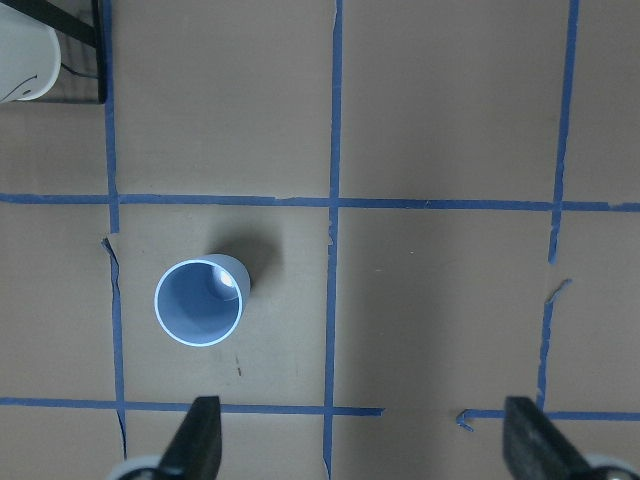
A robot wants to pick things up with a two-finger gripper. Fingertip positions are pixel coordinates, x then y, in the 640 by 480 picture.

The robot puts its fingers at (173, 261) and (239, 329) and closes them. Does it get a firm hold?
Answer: Yes

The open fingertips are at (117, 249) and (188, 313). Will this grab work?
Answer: No

